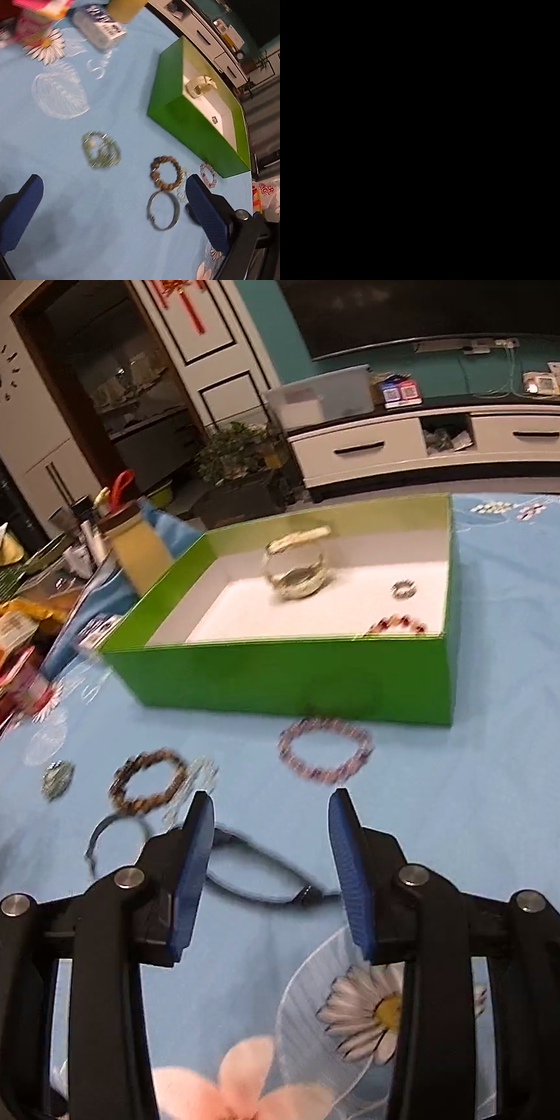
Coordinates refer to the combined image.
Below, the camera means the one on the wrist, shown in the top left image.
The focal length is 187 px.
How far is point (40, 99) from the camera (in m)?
0.200
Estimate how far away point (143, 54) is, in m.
0.364
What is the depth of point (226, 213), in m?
0.069
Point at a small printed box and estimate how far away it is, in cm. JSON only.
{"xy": [98, 23], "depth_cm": 26.7}
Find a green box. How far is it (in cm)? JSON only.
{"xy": [177, 110], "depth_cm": 26.4}
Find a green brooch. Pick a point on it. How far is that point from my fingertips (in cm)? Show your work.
Where the fingertips would meet: pixel (113, 172), depth ≈ 13.1 cm
Green brooch: pixel (101, 150), depth ≈ 22.1 cm
Forward = object depth − fingertip depth = 22.1 − 13.1 = 9.0 cm
Right of the fingertips ≈ -1.4 cm
Down from the fingertips ≈ -0.3 cm
Total distance = √(forward² + right² + down²) = √(9.0² + (-1.4)² + (-0.3)²) = 9.1 cm
